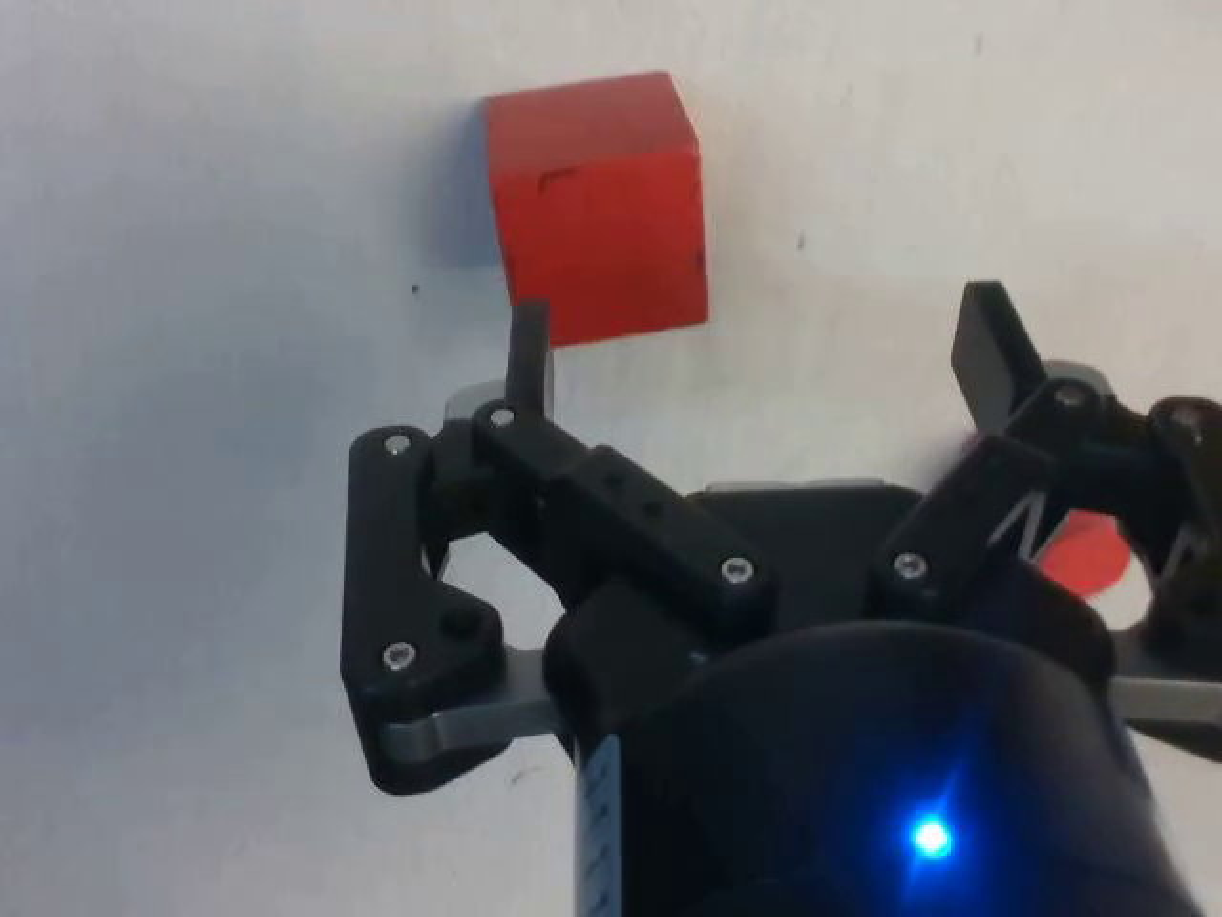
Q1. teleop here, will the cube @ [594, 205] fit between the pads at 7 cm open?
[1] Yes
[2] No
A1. 1

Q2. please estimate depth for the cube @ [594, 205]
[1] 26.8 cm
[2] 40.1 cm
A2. 1

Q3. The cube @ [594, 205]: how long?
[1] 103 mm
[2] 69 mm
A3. 2

